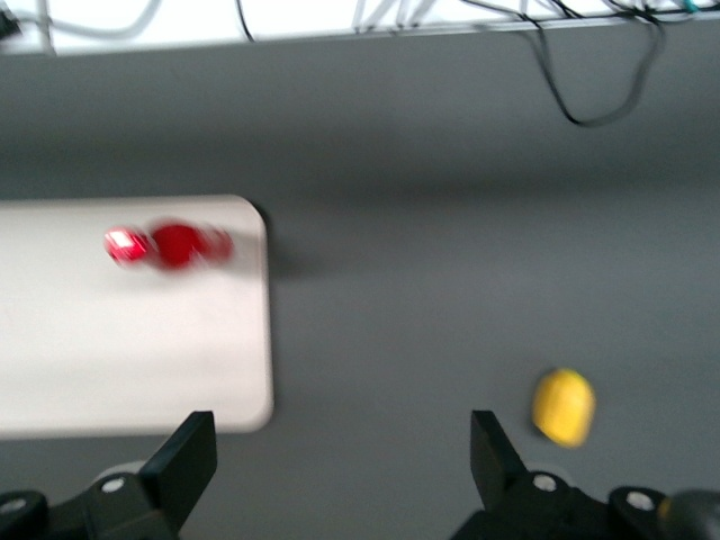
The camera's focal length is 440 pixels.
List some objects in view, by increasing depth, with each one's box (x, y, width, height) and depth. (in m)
1. red bottle: [105, 220, 128, 49]; 0.356 m
2. yellow object: [533, 369, 62, 79]; 0.481 m
3. white tray: [0, 197, 272, 242]; 0.503 m

